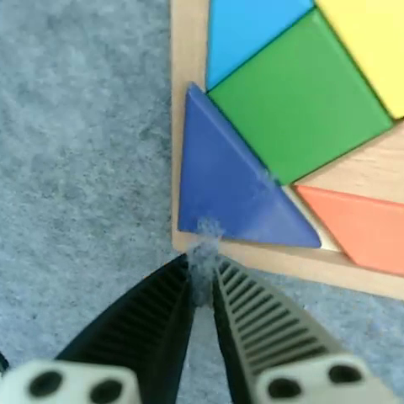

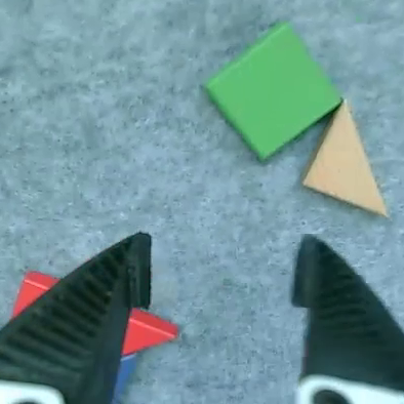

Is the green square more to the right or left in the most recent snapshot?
Right.

